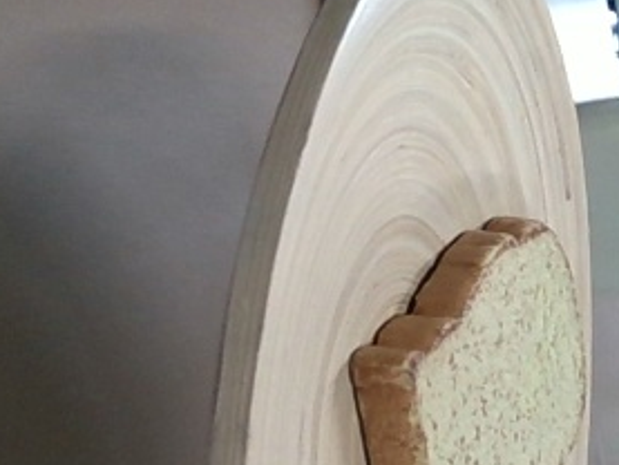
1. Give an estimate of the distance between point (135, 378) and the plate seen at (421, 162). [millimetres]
approximately 169 millimetres
